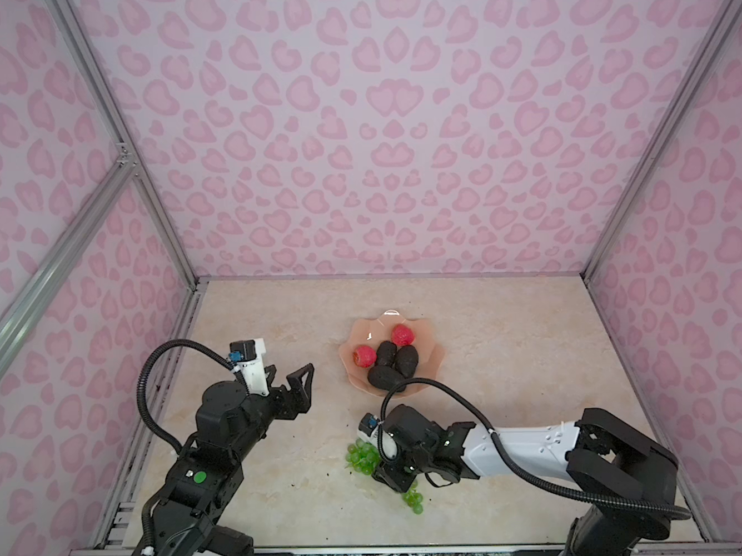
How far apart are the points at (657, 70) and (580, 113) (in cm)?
14.8
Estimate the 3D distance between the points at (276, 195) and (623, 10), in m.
0.809
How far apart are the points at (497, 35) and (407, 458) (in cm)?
82.2
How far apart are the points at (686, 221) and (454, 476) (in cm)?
76.6
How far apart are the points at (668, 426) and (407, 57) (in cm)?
100.1
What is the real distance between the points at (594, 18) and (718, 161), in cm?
36.9
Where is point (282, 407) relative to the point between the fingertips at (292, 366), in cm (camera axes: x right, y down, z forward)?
0.0, 5.4, -9.1
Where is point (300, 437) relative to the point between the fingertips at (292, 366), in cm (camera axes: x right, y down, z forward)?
-1.3, 17.9, 16.8
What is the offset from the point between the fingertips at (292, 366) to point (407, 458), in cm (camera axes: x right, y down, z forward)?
20.7, 16.3, -0.8
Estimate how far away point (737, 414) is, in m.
0.790
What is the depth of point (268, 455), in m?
0.892
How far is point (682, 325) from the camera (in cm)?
91.9
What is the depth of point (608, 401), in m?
0.979
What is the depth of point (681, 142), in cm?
90.3
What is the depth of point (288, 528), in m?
0.807
